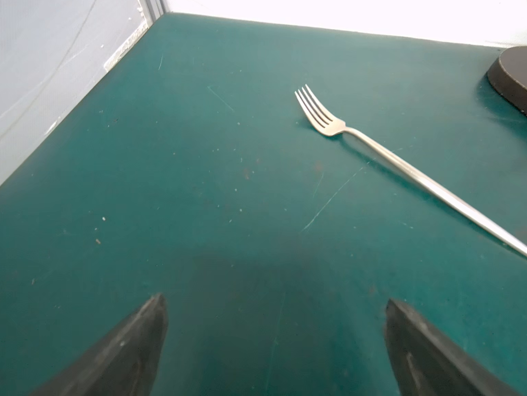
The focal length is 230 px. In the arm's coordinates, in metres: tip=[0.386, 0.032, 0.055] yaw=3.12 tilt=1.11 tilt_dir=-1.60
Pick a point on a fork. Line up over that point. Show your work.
Fork: pixel (329, 125)
Where the gripper would land: (275, 331)
Offset right in the picture ≈ 0.052 m
Offset up in the picture ≈ 0.162 m
Picture right, in the arm's axes = (cos(yaw), sin(yaw)) = (cos(3.12), sin(3.12)) = (-1.000, 0.022)
Picture up, in the arm's axes = (-sin(yaw), cos(yaw)) = (-0.022, -1.000)
Move = offset right × picture right + offset up × picture up = 0.052 × (-1.000, 0.022) + 0.162 × (-0.022, -1.000) = (-0.056, -0.161) m
Target = tip + move = (0.386, 0.032) + (-0.056, -0.161) = (0.330, -0.129) m
Length of the move = √((-0.056)² + (-0.161)²) = 0.170 m
Already lined up (within 0.02 m)? 0.170 ≥ 0.02, so no
